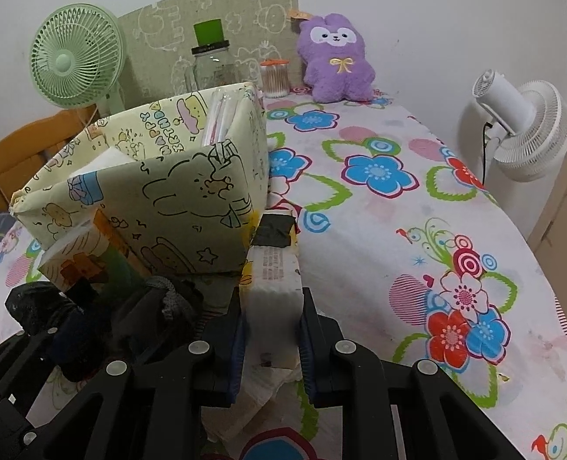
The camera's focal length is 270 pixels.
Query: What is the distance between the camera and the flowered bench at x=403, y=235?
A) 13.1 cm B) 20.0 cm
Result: B) 20.0 cm
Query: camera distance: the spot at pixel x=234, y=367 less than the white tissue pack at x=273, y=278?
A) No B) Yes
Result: B) Yes
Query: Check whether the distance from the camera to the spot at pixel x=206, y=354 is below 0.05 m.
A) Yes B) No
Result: B) No
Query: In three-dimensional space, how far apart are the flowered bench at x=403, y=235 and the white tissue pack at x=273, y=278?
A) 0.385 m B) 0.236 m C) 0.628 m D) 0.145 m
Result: D) 0.145 m
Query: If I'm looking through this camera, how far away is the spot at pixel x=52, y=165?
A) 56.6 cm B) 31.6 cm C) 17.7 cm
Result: C) 17.7 cm
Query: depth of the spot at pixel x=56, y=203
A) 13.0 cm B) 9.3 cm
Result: A) 13.0 cm
